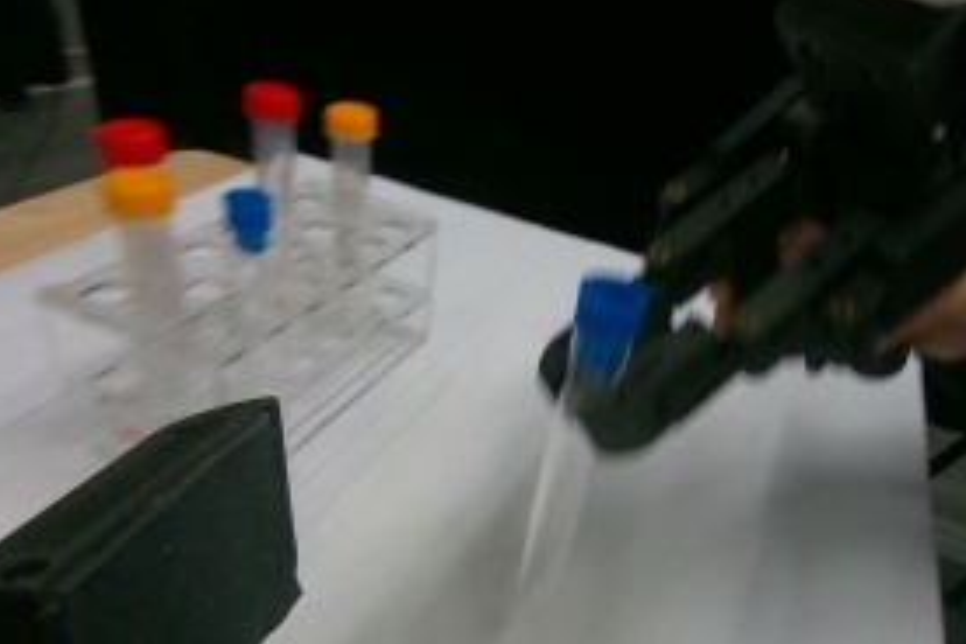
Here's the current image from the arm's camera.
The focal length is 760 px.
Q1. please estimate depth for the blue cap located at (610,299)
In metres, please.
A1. Approximately 0.181 m.

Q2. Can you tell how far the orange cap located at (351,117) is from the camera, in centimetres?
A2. About 34.6 cm from the camera.

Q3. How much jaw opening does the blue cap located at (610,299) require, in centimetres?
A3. My estimate is 1.5 cm.

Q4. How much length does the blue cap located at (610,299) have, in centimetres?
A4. It measures roughly 2.3 cm.

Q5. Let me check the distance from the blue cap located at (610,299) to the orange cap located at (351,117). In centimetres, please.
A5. About 22.6 cm, straight-line.

